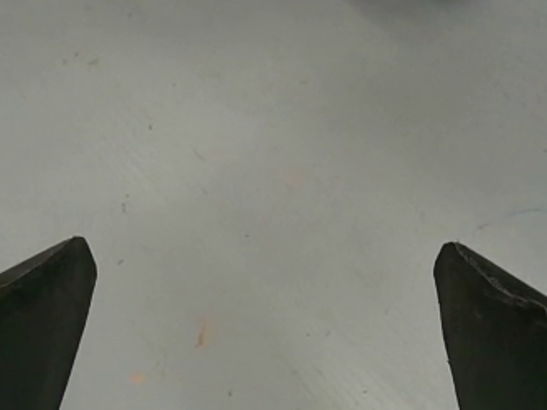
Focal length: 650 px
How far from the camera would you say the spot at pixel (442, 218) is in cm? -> 36.7
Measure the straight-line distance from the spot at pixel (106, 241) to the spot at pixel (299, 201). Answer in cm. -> 11.2
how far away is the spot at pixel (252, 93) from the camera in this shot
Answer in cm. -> 40.9
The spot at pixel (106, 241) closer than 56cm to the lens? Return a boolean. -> True
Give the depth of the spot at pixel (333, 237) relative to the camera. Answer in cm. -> 36.4
